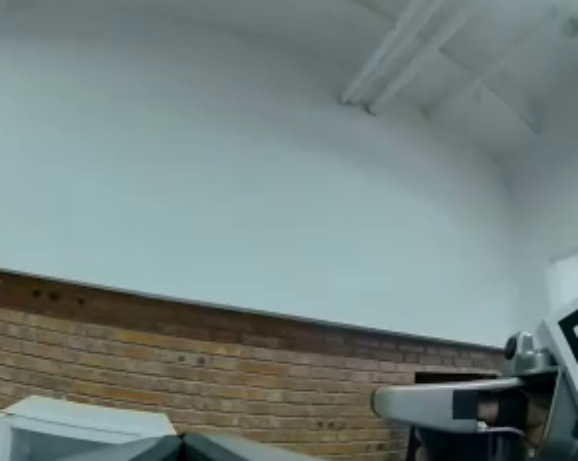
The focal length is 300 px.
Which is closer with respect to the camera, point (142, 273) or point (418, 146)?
point (142, 273)

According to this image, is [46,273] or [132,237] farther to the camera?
[132,237]

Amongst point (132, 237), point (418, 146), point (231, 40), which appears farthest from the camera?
point (418, 146)

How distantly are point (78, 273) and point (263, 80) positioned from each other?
1445 mm

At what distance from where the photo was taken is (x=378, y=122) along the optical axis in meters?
2.105

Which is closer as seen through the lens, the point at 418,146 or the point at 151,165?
the point at 151,165

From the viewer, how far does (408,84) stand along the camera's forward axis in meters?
2.317

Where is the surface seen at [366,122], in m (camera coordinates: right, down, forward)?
(0.511, -0.688, 2.032)

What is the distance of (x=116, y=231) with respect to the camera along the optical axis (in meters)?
1.005

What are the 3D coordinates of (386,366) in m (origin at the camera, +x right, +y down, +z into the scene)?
(0.557, 0.694, 1.576)

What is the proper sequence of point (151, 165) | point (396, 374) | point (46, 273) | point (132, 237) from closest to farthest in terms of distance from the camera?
1. point (46, 273)
2. point (132, 237)
3. point (151, 165)
4. point (396, 374)

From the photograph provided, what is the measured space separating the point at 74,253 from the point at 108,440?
0.699 metres

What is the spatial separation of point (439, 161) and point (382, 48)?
985 mm

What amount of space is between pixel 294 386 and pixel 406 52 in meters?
1.985

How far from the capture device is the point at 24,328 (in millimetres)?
793

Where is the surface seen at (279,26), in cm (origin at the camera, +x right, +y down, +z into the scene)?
(1.8, -128.3, 184.6)

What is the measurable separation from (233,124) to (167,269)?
0.815m

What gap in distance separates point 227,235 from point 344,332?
2.541 feet

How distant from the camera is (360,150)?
1879 mm

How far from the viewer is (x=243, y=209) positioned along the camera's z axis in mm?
1318

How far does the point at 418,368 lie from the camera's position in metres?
1.696

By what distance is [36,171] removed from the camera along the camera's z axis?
0.924m

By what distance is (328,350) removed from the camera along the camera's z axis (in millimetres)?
1426
